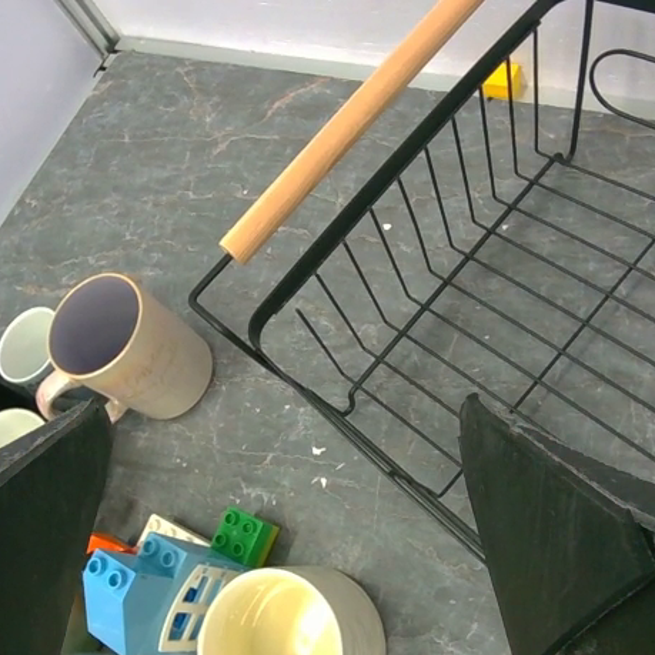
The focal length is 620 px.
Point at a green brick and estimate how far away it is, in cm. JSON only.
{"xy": [244, 538], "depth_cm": 43.3}
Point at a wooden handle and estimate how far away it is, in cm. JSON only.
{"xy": [303, 174], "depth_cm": 32.8}
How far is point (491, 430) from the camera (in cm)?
12.6
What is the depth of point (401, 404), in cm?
46.8
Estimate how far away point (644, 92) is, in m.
0.469
